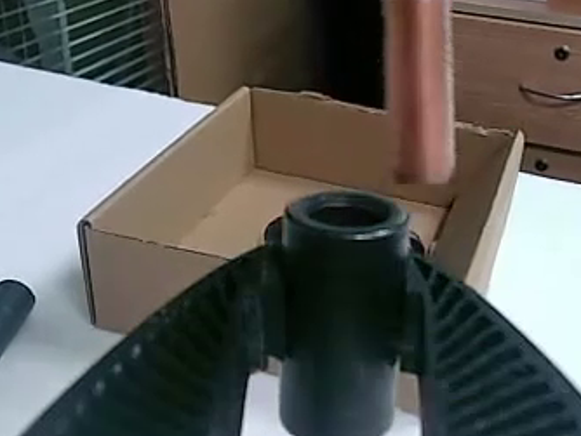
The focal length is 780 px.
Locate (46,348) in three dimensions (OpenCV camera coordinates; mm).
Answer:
(-96, 51, 328)

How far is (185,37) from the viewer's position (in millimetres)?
1336

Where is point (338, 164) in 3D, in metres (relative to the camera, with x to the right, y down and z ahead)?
(0.027, -0.030, 0.440)

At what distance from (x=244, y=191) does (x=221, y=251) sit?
5.9 centimetres

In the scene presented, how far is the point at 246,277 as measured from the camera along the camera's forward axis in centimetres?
12.4

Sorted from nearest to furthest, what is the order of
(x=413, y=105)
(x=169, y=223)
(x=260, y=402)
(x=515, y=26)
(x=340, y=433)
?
(x=413, y=105)
(x=340, y=433)
(x=260, y=402)
(x=169, y=223)
(x=515, y=26)

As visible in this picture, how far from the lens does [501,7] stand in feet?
3.839

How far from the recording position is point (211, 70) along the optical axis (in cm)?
141.2

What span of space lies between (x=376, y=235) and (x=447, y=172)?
18 millimetres

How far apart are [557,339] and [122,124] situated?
1.023 feet

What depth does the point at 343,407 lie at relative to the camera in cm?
13.2

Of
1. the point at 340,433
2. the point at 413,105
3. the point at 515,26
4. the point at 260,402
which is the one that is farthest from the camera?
the point at 515,26

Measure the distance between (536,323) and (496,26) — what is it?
36.30 inches

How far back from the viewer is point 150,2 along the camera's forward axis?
1.258 meters

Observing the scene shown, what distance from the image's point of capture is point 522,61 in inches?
46.56

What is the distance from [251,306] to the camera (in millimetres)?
120

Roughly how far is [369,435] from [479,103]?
3.840 feet

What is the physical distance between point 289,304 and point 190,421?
3.9cm

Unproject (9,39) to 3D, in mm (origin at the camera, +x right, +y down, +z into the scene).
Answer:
(-405, -261, 1169)

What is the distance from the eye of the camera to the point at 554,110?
1201 mm

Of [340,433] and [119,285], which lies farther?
[119,285]

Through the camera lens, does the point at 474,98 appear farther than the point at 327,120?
Yes

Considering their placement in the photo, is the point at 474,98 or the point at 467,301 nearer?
the point at 467,301
